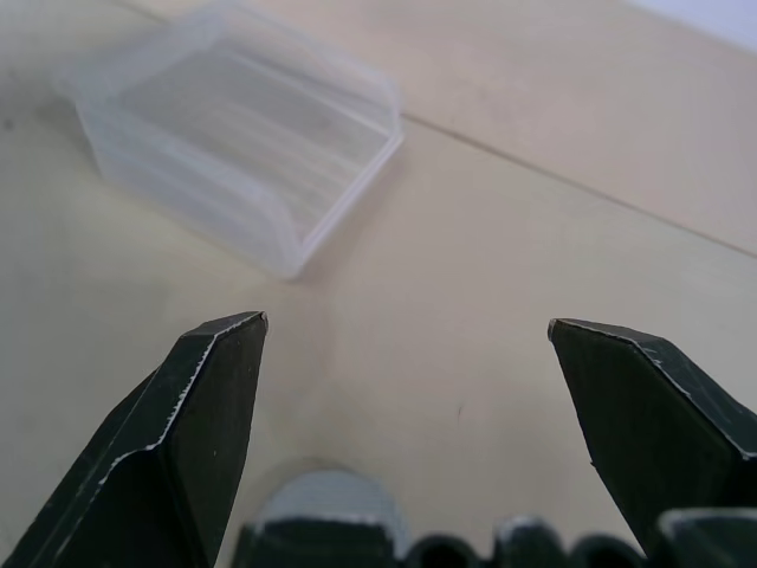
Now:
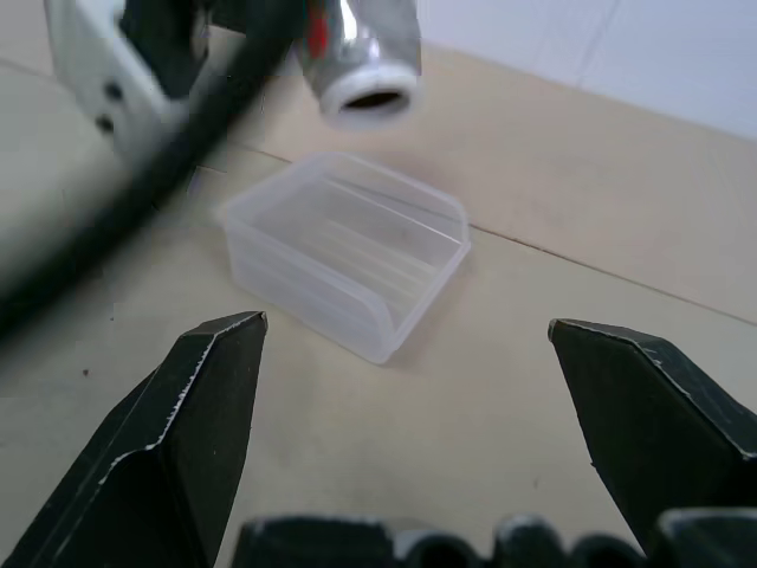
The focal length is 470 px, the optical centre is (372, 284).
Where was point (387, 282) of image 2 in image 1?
[297, 180]
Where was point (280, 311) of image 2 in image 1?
[156, 210]
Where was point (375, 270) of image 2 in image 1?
[283, 165]
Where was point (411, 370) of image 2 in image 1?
[320, 287]
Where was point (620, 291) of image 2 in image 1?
[564, 195]
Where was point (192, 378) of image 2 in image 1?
on the gripper
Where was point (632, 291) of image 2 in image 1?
[576, 196]
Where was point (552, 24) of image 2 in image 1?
out of view
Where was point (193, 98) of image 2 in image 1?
out of view
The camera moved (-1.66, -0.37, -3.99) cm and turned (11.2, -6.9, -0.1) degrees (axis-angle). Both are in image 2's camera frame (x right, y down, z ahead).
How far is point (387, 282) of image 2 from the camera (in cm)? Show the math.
Same point in image 1: (297, 180)
Lens distortion: small
Corrected for the turn = (297, 180) rotated by (-11.2, 6.9, 0.1) degrees = (356, 274)
Parallax in x = 356 - 387 = -31 px
Pixels from centre = 356 - 372 = -16 px
Depth = (focal length * move right - pixels from centre * move ahead) / parallax = (470 * (-1.66) - (-16) * (-3.99)) / (-31) = (-780.2 - 63.84) / (-31) = -844.04 / (-31) = 27.2 cm
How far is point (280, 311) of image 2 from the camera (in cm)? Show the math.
Same point in image 1: (156, 210)
Lens distortion: small
Corrected for the turn = (156, 210) rotated by (-11.2, 6.9, 0.1) degrees = (223, 304)
Parallax in x = 223 - 280 = -57 px
Pixels from centre = 223 - 372 = -149 px
Depth = (focal length * move right - pixels from centre * move ahead) / parallax = (470 * (-1.66) - (-149) * (-3.99)) / (-57) = (-780.2 - 594.51) / (-57) = -1374.71 / (-57) = 24.1 cm
